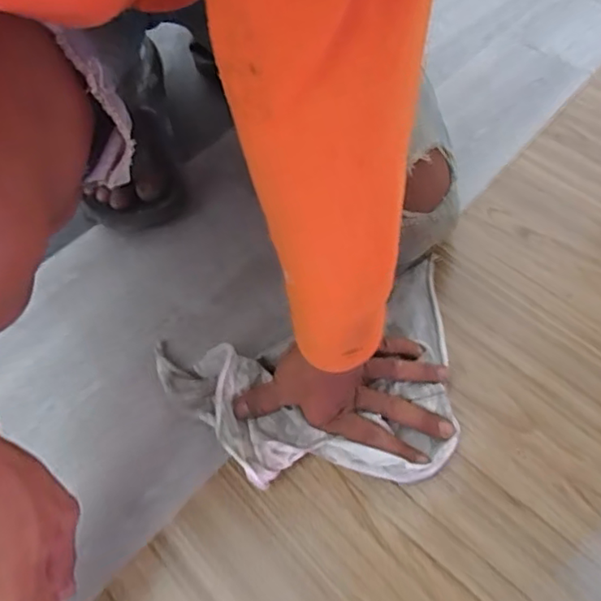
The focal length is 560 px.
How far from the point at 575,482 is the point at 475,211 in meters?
0.294

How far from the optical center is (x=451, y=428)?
496 millimetres

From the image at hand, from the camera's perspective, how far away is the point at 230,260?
62.1 cm

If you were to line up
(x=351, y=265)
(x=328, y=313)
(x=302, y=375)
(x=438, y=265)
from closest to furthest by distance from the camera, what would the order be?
(x=351, y=265)
(x=328, y=313)
(x=302, y=375)
(x=438, y=265)

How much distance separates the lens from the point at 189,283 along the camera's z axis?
618mm

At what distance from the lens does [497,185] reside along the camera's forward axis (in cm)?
63.4

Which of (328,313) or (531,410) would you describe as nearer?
(328,313)

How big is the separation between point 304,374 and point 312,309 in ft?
0.311

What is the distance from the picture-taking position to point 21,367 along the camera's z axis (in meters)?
0.602

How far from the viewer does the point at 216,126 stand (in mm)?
778

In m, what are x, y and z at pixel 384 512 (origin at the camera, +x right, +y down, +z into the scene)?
(0.073, 0.170, 0.487)

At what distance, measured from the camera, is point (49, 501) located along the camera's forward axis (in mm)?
411

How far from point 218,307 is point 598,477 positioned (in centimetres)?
38.6

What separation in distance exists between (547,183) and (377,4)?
1.566ft

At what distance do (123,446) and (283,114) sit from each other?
38.9cm

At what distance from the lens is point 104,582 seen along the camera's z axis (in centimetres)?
49.7

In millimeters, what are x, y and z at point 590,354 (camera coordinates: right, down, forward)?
(278, 51, 514)

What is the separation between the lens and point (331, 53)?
0.227m

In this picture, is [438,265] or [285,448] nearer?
[285,448]

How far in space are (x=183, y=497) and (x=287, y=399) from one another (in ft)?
0.394

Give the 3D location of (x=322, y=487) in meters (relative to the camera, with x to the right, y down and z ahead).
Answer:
(0.023, 0.153, 0.504)

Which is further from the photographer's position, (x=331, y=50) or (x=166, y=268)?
(x=166, y=268)

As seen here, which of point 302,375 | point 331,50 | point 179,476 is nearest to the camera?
point 331,50
